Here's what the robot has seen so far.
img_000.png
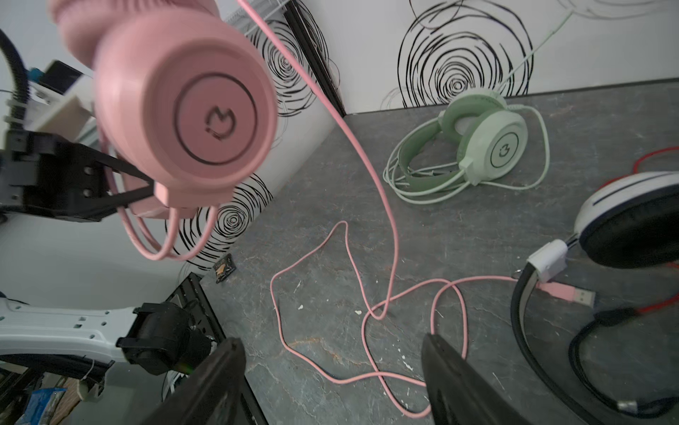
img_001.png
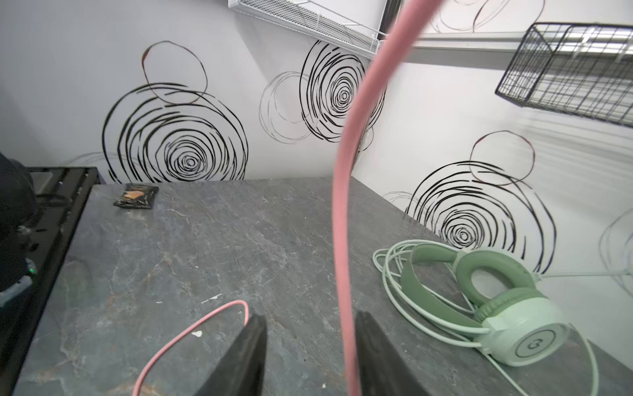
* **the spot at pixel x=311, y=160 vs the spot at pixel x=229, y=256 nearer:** spot at pixel x=229, y=256
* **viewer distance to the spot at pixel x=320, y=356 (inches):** 10.2
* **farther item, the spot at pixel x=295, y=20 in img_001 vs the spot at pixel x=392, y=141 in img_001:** spot at pixel x=392, y=141 in img_001
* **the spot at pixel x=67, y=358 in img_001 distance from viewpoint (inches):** 8.1
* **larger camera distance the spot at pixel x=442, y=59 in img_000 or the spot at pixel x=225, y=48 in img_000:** spot at pixel x=442, y=59 in img_000
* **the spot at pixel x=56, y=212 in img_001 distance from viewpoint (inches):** 13.8
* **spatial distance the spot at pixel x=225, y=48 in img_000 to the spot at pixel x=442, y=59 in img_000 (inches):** 24.7
